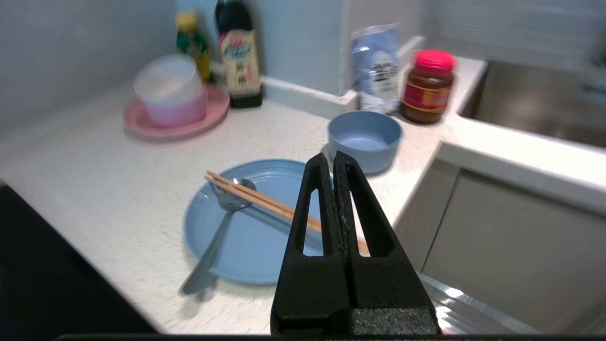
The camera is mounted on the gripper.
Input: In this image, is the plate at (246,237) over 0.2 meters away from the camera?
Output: yep
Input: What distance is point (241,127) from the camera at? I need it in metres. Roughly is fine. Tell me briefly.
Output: It's about 0.57 meters away.
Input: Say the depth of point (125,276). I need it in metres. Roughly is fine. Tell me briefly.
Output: Looks like 0.33 meters.
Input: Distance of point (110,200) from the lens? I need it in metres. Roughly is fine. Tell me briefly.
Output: Roughly 0.42 meters from the viewpoint.
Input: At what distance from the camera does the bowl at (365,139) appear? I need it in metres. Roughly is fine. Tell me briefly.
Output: About 0.50 meters from the camera.
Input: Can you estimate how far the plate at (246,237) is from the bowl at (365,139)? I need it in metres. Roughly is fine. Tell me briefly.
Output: About 0.25 meters apart.
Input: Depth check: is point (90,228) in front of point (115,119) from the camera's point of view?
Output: yep
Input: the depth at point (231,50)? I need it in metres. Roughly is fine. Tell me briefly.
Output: The camera is 0.54 meters from point (231,50).
